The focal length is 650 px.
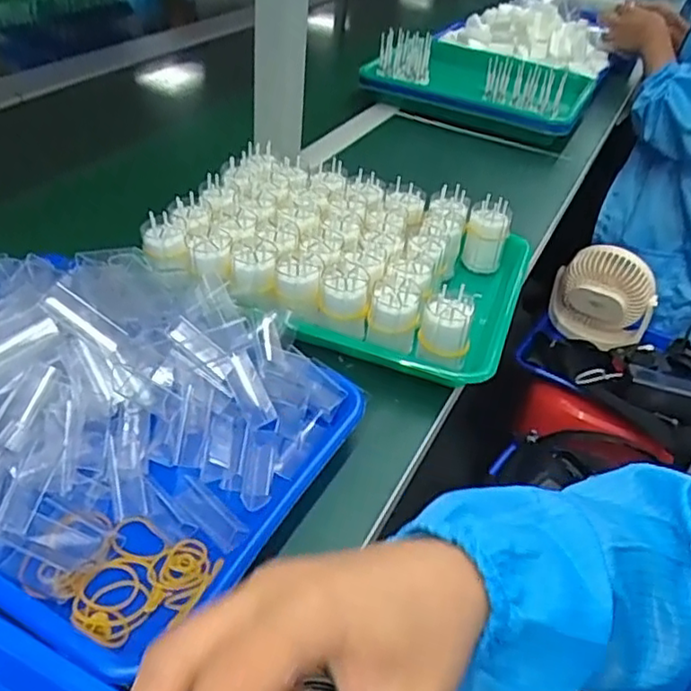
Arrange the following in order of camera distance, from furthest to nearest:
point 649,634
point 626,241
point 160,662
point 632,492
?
point 626,241, point 632,492, point 649,634, point 160,662

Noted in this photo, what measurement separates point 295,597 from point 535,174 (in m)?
0.842

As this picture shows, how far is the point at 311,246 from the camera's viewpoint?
558 millimetres

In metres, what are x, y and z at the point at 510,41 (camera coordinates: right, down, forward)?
(0.289, -0.533, 1.147)

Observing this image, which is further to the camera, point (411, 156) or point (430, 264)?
point (411, 156)

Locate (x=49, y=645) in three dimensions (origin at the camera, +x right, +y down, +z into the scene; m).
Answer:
(-0.145, 0.148, 0.321)

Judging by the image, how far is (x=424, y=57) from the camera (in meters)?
1.008

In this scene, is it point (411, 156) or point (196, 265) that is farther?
point (411, 156)

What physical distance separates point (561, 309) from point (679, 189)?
0.285 metres

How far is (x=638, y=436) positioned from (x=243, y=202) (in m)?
0.701

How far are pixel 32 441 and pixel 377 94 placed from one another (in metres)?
0.800

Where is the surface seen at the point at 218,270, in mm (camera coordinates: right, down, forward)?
(-105, -62, 542)

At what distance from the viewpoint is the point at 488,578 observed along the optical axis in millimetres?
249

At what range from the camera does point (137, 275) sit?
0.482 metres

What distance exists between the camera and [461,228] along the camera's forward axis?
616 mm

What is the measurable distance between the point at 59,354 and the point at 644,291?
3.016 ft

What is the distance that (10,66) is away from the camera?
1.763 metres

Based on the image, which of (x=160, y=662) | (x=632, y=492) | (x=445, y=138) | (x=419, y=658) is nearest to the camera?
(x=160, y=662)

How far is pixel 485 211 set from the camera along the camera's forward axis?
2.071ft

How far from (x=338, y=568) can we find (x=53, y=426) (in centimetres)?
25.0

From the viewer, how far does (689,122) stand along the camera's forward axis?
1010 mm

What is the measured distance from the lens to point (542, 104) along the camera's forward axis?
1.027 metres

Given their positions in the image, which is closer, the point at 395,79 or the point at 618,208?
the point at 395,79
